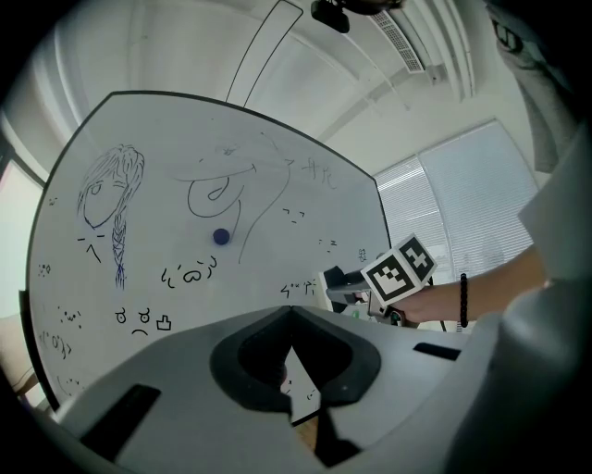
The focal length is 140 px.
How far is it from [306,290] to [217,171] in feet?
1.07

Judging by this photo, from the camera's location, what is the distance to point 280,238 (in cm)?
30.3

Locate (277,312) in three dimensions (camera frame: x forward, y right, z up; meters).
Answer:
(0.094, -0.013, -0.055)

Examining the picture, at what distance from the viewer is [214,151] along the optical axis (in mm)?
261

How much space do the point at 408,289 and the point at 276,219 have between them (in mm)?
270

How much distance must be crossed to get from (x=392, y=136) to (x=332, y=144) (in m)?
1.16

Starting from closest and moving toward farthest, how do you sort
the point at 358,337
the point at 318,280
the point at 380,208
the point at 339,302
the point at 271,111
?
the point at 358,337, the point at 339,302, the point at 318,280, the point at 380,208, the point at 271,111

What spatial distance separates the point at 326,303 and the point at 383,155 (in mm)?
2205

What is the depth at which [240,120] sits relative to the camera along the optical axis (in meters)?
0.32

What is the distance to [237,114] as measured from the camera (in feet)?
1.04

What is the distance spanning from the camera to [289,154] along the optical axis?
385 mm

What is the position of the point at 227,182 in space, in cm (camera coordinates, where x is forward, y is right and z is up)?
(26.4, -14.2, 11.3)

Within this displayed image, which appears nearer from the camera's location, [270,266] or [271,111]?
[270,266]

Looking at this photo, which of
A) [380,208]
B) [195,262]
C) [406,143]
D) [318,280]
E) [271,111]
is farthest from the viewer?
[271,111]

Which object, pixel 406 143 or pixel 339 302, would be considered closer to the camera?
pixel 339 302

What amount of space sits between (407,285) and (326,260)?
0.22m

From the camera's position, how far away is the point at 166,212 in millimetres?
191

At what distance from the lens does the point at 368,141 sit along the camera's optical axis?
178.6cm

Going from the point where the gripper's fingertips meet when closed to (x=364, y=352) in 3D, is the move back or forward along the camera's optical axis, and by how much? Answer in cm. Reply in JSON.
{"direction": "back", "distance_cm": 6.2}

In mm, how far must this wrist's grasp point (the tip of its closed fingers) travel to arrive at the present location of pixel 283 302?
183

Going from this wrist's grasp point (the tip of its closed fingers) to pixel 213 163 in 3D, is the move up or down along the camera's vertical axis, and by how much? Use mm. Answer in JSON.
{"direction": "up", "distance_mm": 211}

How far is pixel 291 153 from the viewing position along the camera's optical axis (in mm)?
390

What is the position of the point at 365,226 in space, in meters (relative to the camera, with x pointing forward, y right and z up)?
(0.515, 0.279, 0.041)

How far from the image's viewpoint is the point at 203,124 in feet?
0.84

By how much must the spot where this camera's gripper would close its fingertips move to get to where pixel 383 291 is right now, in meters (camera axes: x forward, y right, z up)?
(0.060, 0.116, -0.023)

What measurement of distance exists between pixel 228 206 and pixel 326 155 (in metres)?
0.43
